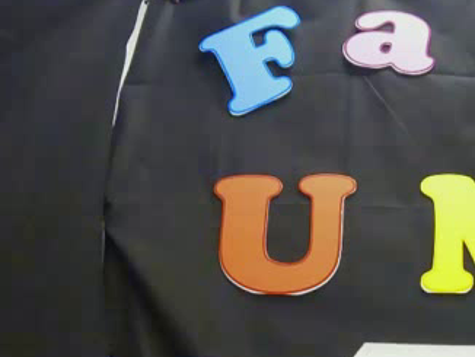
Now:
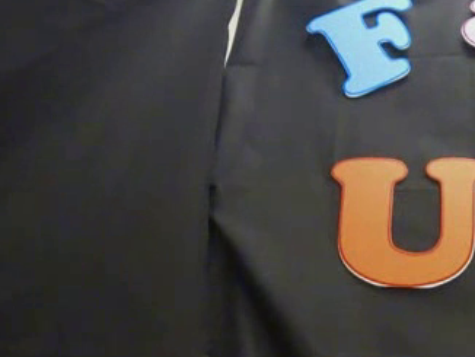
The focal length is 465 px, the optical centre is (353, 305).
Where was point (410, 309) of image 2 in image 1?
[282, 314]
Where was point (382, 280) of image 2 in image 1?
[258, 288]
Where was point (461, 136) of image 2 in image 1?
[333, 152]
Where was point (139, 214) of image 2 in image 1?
[42, 236]
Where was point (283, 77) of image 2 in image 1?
[174, 96]
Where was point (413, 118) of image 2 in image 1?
[290, 136]
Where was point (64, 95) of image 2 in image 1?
out of view
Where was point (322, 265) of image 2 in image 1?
[206, 275]
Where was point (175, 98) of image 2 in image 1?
[73, 124]
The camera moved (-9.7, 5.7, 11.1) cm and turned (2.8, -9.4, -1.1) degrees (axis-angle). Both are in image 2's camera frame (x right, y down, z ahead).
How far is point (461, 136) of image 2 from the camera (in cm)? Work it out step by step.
Match in image 1: (333, 152)
Lens distortion: too large to triangulate
Depth ≈ 86.4 cm
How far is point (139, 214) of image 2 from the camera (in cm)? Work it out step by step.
Match in image 1: (42, 236)
Lens distortion: too large to triangulate
Depth ≈ 74.8 cm
